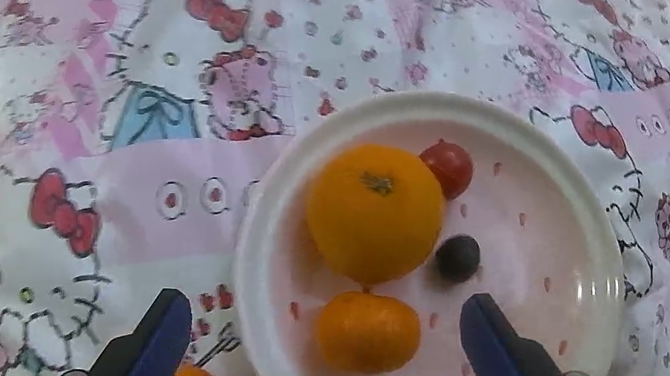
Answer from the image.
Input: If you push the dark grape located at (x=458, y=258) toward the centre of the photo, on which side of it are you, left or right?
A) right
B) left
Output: A
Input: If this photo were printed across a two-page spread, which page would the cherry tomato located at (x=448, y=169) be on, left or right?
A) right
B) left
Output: A
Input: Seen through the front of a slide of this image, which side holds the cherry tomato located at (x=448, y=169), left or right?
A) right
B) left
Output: A
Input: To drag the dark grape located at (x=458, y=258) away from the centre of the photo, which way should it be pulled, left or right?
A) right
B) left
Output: A
